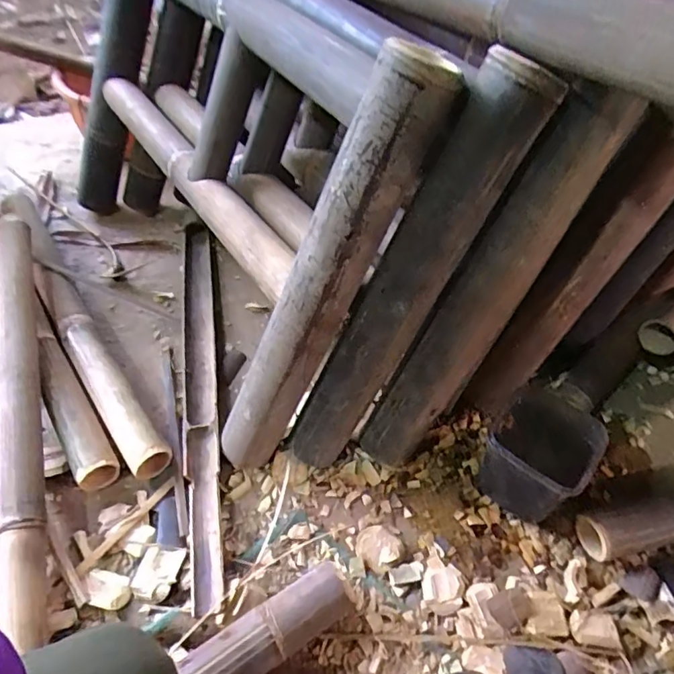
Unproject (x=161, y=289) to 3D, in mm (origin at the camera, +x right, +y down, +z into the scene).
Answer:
(-296, -80, 892)

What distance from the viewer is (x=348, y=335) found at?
578 mm

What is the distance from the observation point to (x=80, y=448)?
0.65 m

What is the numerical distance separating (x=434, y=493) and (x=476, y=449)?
0.284 ft

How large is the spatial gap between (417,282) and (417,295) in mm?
14

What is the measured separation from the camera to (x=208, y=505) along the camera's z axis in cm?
62.9

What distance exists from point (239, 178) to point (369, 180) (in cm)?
28.9

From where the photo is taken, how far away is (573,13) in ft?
1.30

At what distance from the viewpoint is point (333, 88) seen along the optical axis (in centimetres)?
52.7

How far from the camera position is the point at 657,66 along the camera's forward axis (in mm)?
355

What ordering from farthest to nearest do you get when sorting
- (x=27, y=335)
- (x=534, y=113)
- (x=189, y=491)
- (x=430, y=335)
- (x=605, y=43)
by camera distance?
(x=27, y=335) → (x=189, y=491) → (x=430, y=335) → (x=534, y=113) → (x=605, y=43)

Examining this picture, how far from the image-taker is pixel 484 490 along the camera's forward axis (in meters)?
0.67

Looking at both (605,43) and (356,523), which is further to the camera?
(356,523)

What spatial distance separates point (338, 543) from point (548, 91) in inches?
20.28

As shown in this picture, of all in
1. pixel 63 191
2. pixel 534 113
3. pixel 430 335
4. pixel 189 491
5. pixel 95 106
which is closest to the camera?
pixel 534 113

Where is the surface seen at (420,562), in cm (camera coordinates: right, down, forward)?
(9.7, 26.2, 61.6)

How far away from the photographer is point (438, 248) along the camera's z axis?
50.6 cm

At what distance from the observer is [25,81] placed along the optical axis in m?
1.46

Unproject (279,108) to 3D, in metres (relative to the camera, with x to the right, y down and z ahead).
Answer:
(-0.075, -0.297, 0.688)

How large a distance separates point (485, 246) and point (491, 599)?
0.39 meters

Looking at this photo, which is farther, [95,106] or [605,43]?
[95,106]

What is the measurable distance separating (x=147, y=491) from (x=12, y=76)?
1396mm

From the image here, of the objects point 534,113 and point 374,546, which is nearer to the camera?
point 534,113
